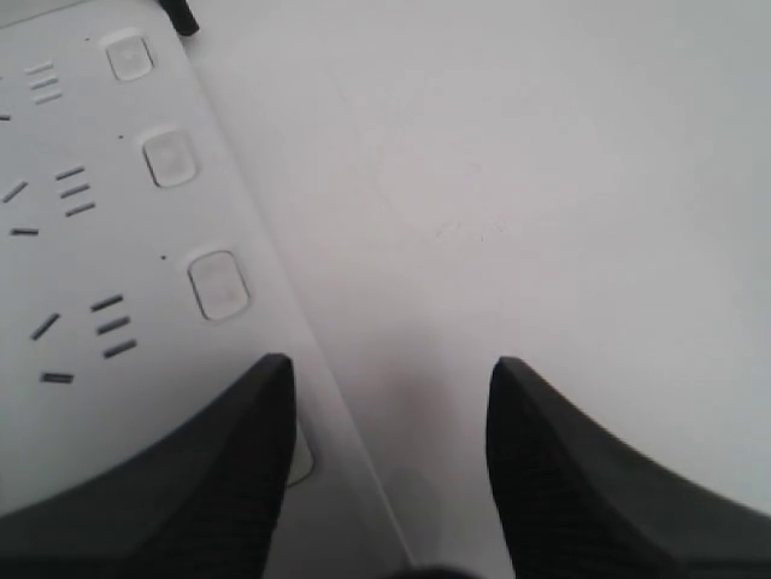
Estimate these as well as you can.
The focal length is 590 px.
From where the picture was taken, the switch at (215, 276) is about 0.140 meters away.
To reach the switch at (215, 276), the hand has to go left.
